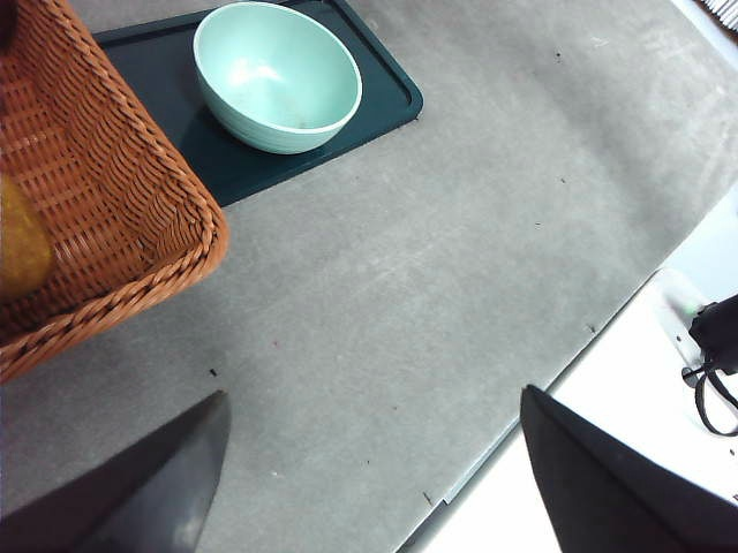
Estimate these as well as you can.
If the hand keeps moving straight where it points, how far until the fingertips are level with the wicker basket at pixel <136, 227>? 8.4 inches
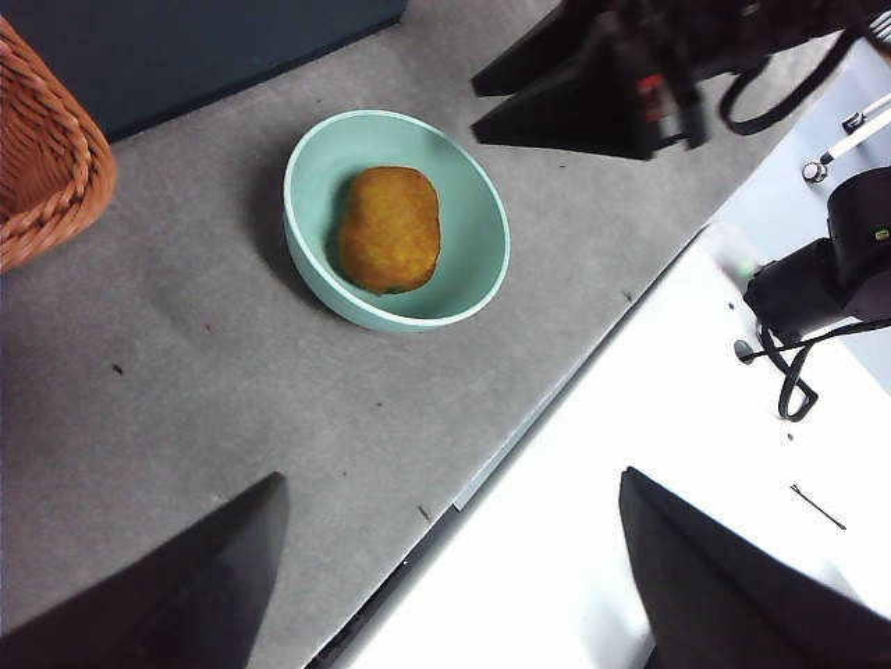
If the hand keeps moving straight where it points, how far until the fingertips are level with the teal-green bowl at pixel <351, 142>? 9.7 inches
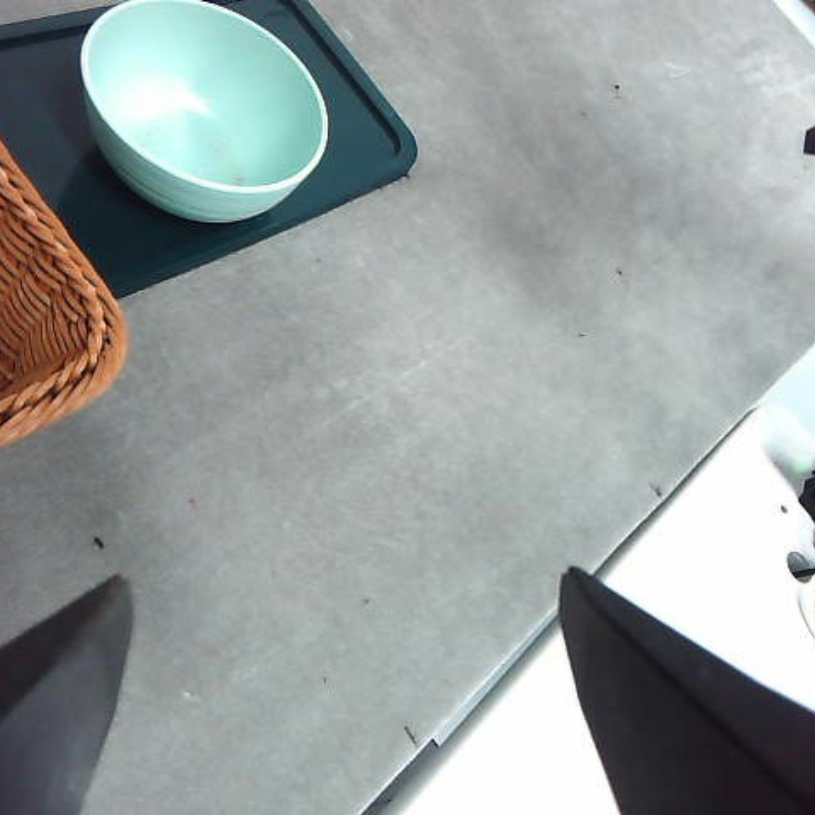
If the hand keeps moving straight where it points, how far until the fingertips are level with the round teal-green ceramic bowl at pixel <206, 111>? 14.1 inches
